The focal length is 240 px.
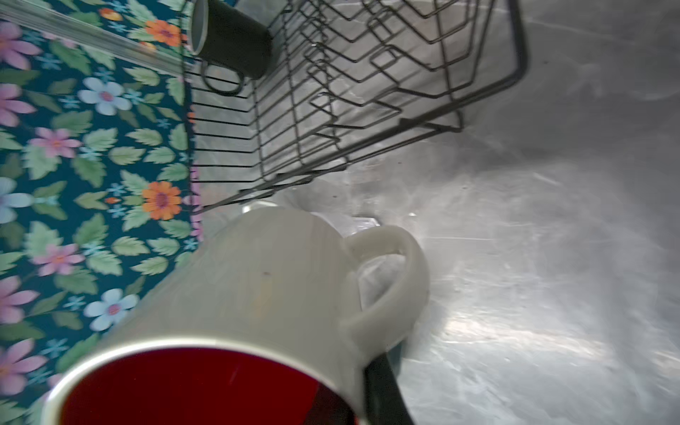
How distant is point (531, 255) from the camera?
202mm

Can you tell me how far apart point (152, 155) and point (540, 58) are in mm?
879

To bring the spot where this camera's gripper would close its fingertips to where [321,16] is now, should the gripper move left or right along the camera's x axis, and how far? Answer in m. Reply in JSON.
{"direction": "left", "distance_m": 0.050}

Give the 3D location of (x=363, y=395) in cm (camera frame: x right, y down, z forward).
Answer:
(0.2, 4.7, 6.3)

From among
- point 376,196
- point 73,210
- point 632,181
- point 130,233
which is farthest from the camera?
point 130,233

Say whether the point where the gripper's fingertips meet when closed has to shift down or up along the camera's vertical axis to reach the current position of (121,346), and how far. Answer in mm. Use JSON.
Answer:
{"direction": "up", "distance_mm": 20}

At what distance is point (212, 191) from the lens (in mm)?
624

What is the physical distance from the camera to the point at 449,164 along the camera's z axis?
24.3 cm

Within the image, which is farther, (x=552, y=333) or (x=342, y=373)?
(x=552, y=333)

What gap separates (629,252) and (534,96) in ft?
0.42

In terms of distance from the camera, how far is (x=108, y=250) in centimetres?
59.2

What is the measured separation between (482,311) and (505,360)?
4.2 cm

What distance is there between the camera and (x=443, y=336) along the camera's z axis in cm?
25.0

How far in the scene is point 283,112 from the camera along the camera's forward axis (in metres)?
0.42

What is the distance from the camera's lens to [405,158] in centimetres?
27.3

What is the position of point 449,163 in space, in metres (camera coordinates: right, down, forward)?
(0.096, -0.040, 0.243)

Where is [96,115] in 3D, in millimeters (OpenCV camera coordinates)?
(-658, -212, 603)

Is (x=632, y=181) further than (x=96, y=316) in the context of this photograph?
No

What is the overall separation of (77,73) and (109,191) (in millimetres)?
273

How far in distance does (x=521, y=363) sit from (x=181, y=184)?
87.3 centimetres

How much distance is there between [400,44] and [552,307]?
0.28 metres

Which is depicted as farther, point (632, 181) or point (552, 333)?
point (552, 333)

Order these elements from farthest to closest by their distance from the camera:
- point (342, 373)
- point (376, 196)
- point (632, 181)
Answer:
point (376, 196) > point (632, 181) > point (342, 373)

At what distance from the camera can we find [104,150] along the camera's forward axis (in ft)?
1.99

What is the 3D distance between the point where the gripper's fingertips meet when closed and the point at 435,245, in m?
0.18

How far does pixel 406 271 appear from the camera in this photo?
83mm

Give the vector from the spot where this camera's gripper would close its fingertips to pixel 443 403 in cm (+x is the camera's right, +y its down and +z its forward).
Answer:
(9.3, 14.6, 15.7)
